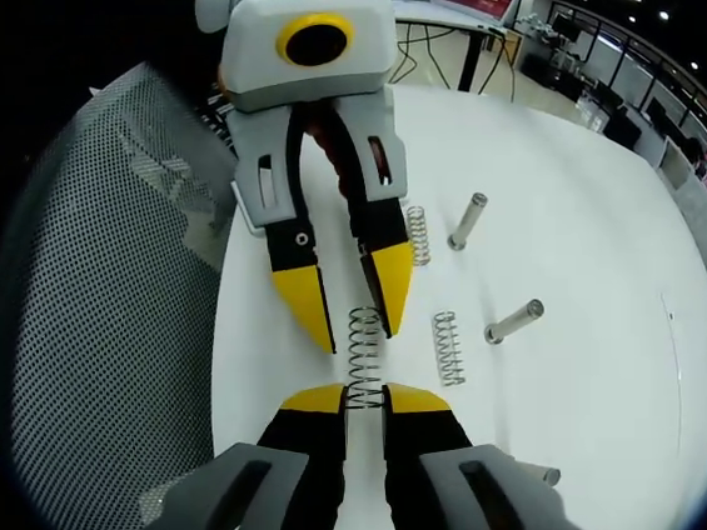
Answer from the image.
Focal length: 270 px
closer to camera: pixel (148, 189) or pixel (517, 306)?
pixel (148, 189)
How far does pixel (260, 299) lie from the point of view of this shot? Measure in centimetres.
19.1 cm
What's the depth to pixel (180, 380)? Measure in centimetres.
16.1 cm
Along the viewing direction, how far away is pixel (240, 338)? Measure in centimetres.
17.6 cm
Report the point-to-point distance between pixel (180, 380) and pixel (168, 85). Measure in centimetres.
26.1 cm
